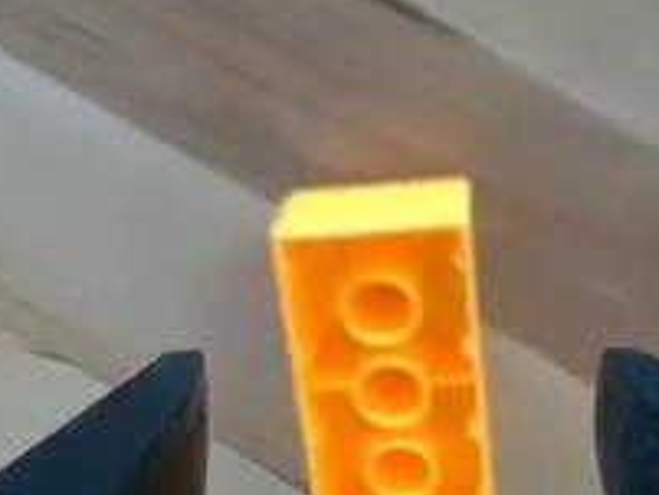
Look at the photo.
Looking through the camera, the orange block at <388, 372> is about seven inches away.
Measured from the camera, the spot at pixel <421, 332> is seven inches away.
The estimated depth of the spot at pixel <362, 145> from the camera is seven inches.
